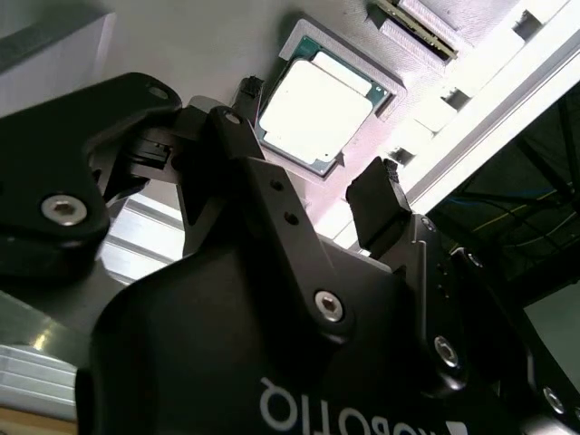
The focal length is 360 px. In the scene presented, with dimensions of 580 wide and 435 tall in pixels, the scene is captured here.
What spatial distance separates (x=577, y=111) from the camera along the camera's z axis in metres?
1.04

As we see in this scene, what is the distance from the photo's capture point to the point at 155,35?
0.16m

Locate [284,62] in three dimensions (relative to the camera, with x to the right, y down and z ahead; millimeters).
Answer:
(-2, -71, 166)

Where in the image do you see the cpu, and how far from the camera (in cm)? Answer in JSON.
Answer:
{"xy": [318, 109], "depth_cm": 16.7}

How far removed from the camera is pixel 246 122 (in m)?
0.12

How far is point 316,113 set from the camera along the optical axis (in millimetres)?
169

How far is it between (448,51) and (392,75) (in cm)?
3.2

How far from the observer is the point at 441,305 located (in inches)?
3.48

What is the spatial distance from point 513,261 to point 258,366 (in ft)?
5.52

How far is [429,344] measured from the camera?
0.08 m

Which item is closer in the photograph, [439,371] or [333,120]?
[439,371]

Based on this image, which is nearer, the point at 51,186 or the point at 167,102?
the point at 51,186

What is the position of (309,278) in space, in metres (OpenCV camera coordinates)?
(0.004, 0.013, 0.073)

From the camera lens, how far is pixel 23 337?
6.2 cm

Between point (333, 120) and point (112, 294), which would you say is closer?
point (112, 294)

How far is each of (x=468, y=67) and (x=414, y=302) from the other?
0.14 m

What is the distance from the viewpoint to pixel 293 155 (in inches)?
7.30

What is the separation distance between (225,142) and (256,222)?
0.03m
